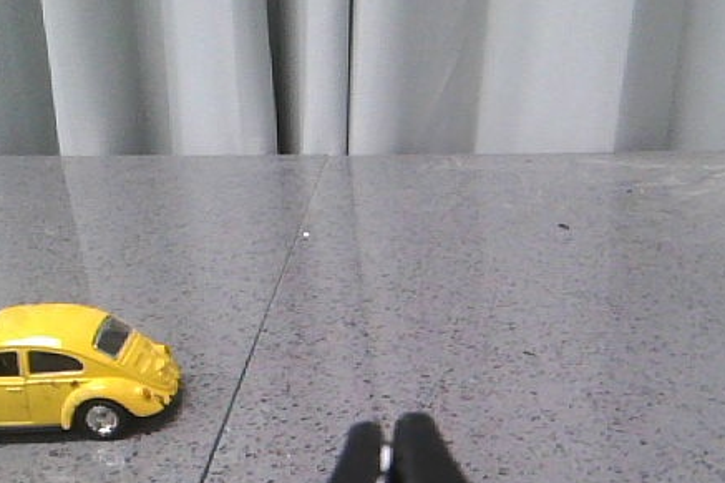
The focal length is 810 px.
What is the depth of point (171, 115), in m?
0.705
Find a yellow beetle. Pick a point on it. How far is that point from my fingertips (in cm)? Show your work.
Where the fingertips would meet: at (405, 480), depth ≈ 11.7 cm
Yellow beetle: at (52, 365), depth ≈ 29.9 cm
Ahead = object depth − fingertip depth = 29.9 − 11.7 = 18.2 cm
Right of the fingertips ≈ -12.4 cm
Down from the fingertips ≈ 0.8 cm
Total distance = √(ahead² + right² + down²) = √(18.2² + (-12.4)² + 0.8²) = 22.0 cm
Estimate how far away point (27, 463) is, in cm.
29.3
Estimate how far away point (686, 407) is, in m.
0.319
